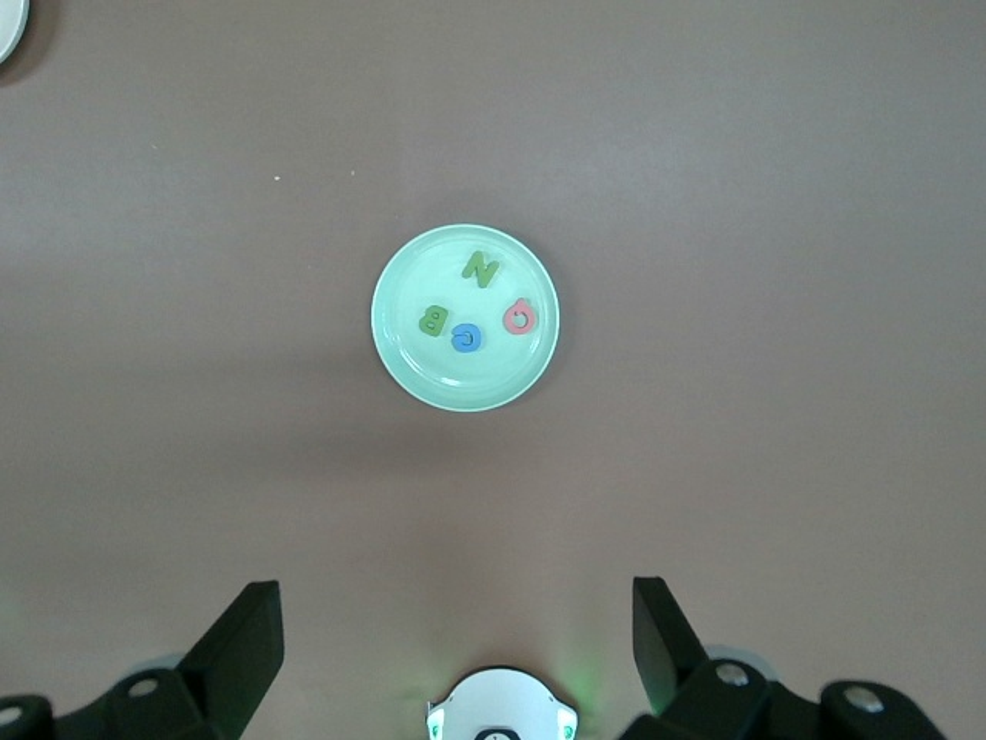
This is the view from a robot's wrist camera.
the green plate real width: 19.7 centimeters.
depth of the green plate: 65.0 centimeters.
